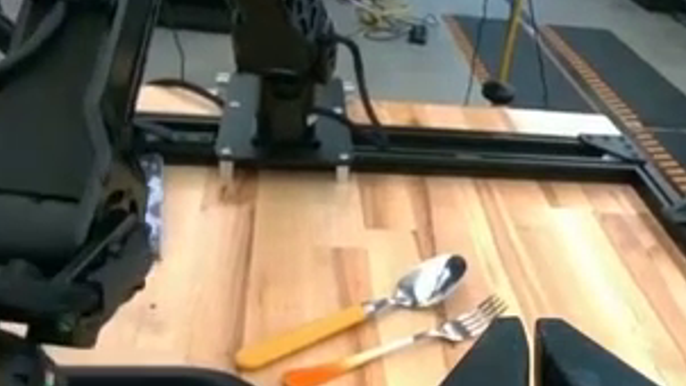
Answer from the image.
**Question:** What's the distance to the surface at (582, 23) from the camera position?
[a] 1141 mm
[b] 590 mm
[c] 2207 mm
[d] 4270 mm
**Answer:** [d]

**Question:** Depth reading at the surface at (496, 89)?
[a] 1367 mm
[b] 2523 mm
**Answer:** [a]

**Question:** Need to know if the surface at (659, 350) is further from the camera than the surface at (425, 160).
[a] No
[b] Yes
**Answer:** [a]

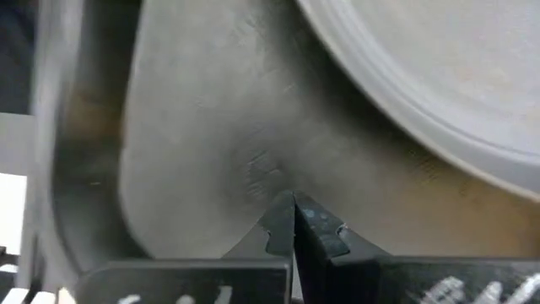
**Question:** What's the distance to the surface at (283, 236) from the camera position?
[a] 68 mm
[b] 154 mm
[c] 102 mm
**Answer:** [a]

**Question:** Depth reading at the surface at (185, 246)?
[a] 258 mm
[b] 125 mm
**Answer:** [b]

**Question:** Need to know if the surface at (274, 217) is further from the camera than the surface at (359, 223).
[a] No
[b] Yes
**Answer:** [a]

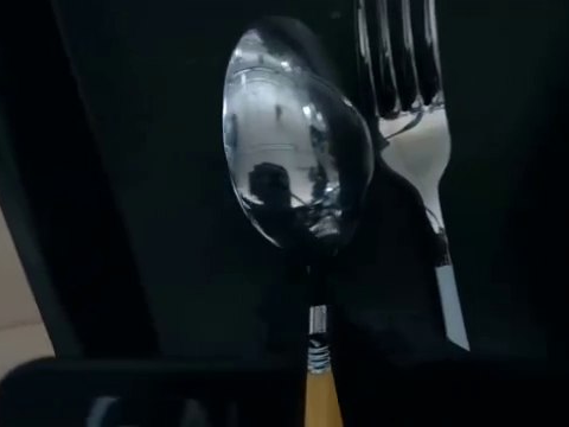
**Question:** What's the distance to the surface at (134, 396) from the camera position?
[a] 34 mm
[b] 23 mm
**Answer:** [a]

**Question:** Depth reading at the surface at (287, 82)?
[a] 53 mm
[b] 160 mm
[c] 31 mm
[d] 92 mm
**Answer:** [d]

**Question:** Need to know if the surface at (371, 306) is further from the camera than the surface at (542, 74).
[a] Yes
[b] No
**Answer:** [b]

